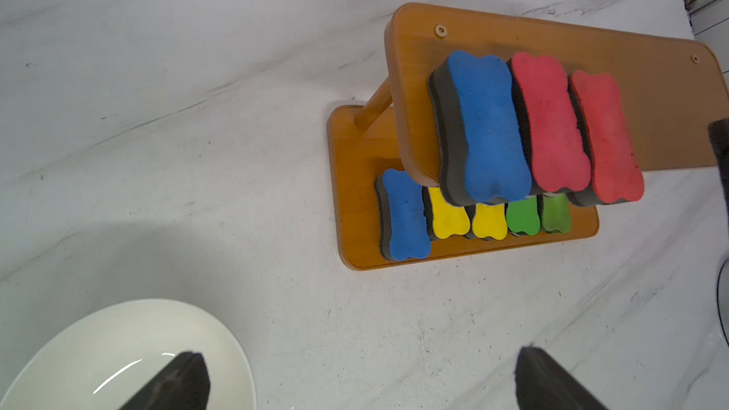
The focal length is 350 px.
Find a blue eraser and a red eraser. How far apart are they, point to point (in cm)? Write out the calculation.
Blue eraser: at (405, 242), depth ≈ 28.2 cm
Red eraser: at (561, 166), depth ≈ 17.5 cm
Offset across the image ≈ 8.4 cm
Depth offset = 28.2 - 17.5 = 10.7 cm
Straight-line distance = √(offset across the image² + depth offset²) = √(8.4² + 10.7²) = 13.6 cm
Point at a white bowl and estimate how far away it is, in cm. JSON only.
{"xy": [49, 392], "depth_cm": 18.8}
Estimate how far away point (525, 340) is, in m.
0.332
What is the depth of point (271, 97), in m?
0.307
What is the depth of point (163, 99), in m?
0.277
